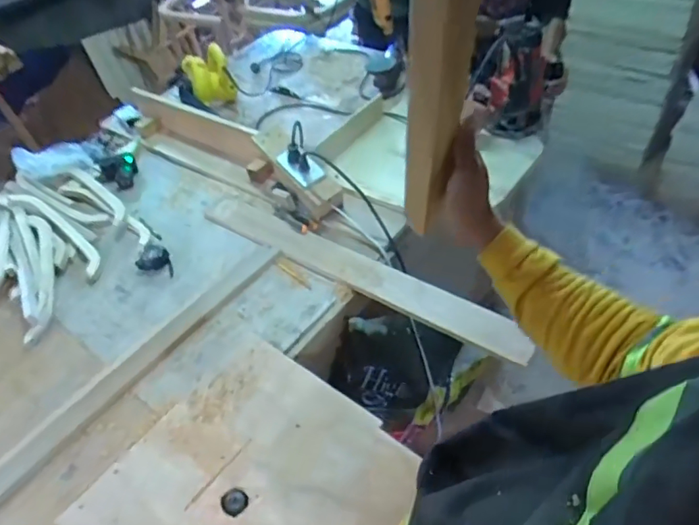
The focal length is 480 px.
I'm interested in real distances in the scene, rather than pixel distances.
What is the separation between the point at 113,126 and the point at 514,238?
1.444m

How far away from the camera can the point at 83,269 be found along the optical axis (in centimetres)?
120.2

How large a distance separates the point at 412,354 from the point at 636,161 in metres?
1.561

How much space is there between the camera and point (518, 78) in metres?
1.194

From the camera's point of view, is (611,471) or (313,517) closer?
(611,471)

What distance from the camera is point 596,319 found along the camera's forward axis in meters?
0.480

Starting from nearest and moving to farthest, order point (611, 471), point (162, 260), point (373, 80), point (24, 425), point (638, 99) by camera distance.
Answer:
point (611, 471) → point (24, 425) → point (162, 260) → point (373, 80) → point (638, 99)

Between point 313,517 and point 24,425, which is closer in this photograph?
point 313,517

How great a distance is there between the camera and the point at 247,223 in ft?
4.080

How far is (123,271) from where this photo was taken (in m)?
1.177

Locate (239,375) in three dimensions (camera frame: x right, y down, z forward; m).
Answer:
(-0.212, 0.226, 0.923)

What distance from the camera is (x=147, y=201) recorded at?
4.406 ft

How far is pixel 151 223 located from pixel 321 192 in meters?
0.464

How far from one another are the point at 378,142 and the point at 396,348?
559 millimetres

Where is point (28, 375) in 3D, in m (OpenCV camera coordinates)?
(-0.667, 0.240, 0.992)

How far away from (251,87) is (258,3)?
67.3cm

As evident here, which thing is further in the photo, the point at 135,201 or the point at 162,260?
the point at 135,201

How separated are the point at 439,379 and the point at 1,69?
202.2cm

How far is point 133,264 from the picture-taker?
1.189m

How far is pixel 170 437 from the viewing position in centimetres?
84.8

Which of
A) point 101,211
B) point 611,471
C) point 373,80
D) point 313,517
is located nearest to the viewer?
point 611,471

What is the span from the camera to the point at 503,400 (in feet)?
5.348

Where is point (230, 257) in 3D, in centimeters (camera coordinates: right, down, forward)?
(-28.3, -0.3, 117.2)
